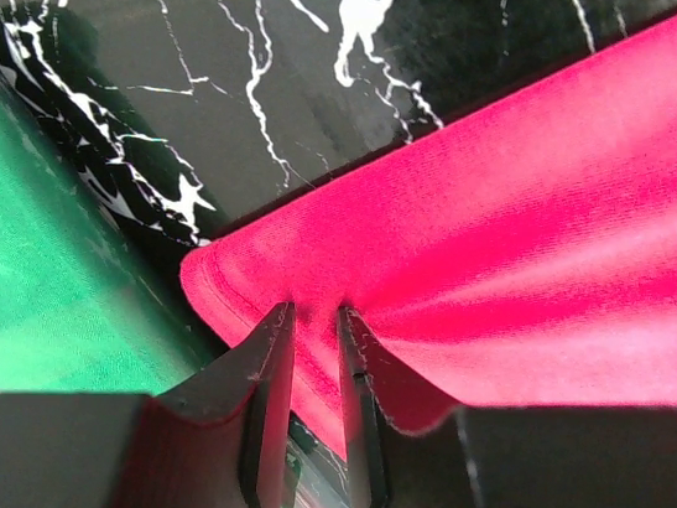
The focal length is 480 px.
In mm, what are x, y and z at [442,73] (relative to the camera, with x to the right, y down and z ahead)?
(21, -36, 98)

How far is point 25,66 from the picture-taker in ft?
0.485

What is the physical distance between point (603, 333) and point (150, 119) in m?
0.133

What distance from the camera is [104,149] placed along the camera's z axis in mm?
155

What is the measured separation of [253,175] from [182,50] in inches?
1.44

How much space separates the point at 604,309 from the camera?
4.39 inches

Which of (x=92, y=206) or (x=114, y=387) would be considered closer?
(x=92, y=206)

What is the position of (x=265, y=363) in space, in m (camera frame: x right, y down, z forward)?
(-0.014, 0.021, 0.093)

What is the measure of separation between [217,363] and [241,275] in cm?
6.8

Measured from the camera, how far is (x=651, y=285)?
0.105 metres

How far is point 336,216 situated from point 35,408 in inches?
3.95

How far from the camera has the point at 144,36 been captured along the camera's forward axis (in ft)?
0.403

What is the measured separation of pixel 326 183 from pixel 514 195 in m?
0.046

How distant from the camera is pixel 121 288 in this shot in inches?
6.53

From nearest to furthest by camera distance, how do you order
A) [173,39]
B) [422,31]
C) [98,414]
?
1. [98,414]
2. [422,31]
3. [173,39]

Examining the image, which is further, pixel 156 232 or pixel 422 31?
pixel 156 232

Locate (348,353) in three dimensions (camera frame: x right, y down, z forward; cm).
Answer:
(0.2, 2.2, 10.9)

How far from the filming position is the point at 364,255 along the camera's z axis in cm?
13.2

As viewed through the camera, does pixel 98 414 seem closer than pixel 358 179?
Yes

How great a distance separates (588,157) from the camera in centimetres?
9.5

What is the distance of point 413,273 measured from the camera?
12.7cm

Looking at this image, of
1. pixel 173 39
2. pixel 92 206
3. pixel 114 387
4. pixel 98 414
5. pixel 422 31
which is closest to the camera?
pixel 98 414

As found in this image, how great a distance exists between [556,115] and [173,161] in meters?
0.105
